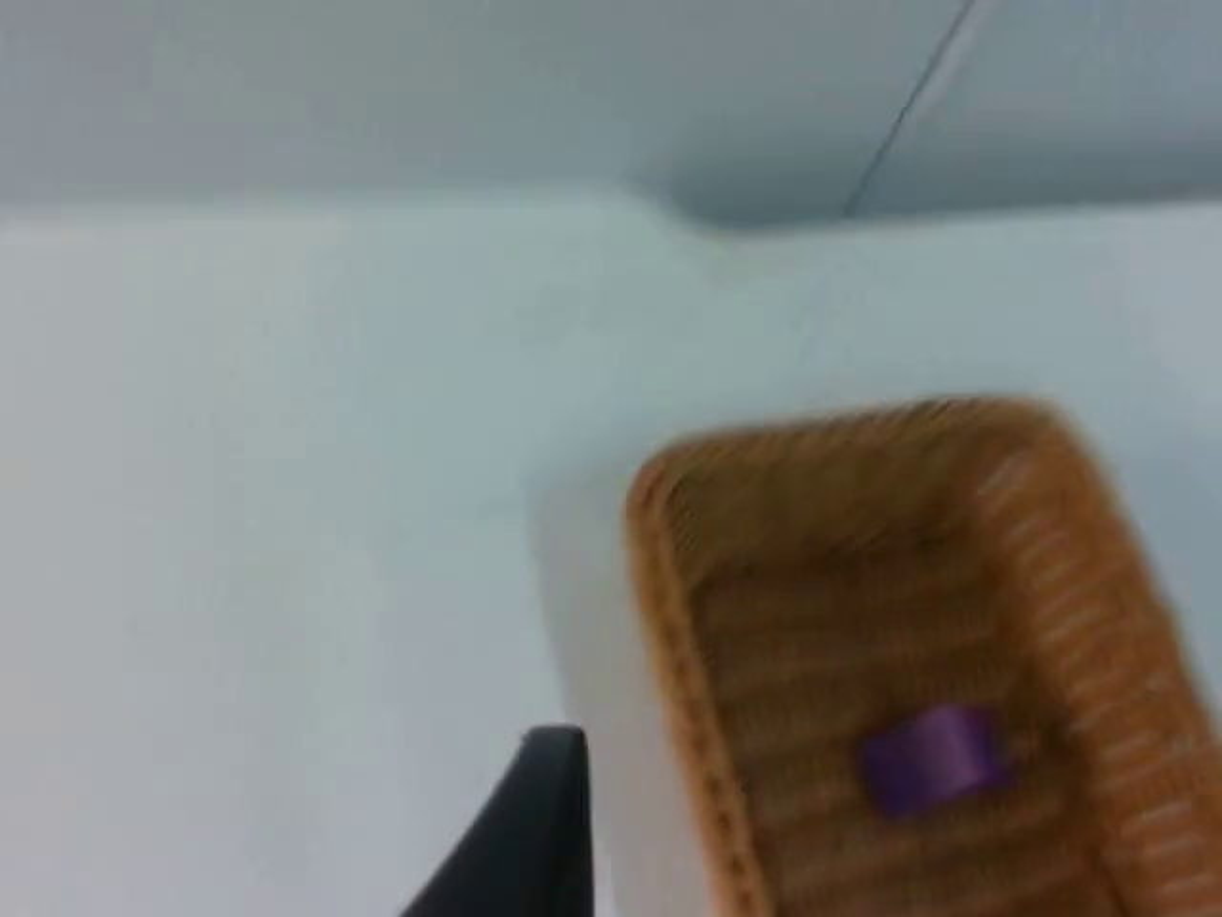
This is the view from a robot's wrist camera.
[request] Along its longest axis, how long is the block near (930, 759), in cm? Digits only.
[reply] 5
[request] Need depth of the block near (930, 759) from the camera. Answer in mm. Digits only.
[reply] 445
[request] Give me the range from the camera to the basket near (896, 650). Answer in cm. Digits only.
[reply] 48
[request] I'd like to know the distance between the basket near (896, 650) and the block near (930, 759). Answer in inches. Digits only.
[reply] 2
